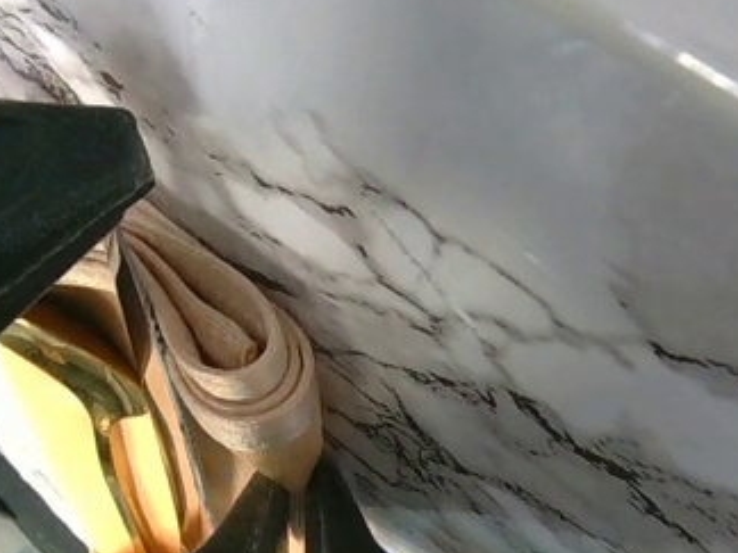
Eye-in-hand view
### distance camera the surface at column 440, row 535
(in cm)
13.0 centimetres

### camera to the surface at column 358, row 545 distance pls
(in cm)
10.2 centimetres

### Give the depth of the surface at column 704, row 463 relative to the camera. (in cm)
8.2 centimetres

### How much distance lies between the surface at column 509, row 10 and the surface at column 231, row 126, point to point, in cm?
4.6 centimetres

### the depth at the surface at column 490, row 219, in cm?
8.5 centimetres

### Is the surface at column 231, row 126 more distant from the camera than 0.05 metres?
yep

